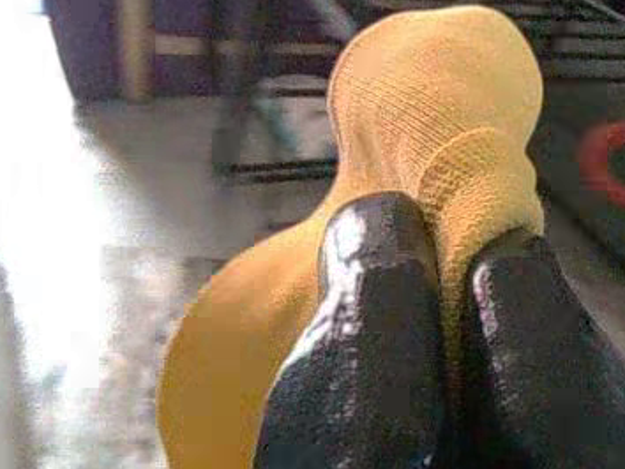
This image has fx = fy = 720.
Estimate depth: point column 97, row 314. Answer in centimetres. About 109.5 cm
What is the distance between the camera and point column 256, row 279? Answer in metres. About 0.125 m
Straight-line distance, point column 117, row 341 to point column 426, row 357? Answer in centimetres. About 104.3 cm
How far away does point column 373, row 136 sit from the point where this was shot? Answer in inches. About 4.4 in
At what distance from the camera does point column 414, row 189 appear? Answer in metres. About 0.092 m
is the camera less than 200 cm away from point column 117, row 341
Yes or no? Yes
